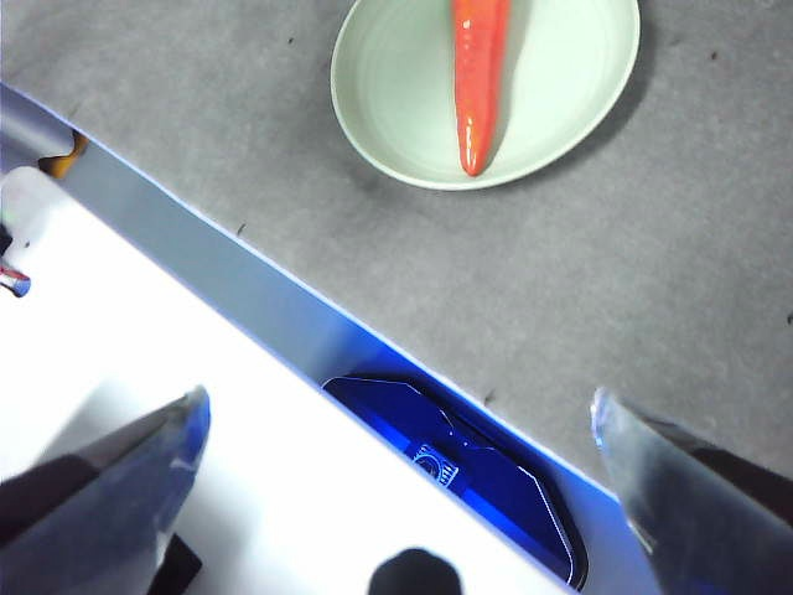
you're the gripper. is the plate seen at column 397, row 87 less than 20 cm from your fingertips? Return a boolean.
false

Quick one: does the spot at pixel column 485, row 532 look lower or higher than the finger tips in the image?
lower

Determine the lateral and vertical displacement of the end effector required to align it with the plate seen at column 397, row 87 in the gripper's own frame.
0.6 cm left; 6.7 cm up

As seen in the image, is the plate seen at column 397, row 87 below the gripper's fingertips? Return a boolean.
false

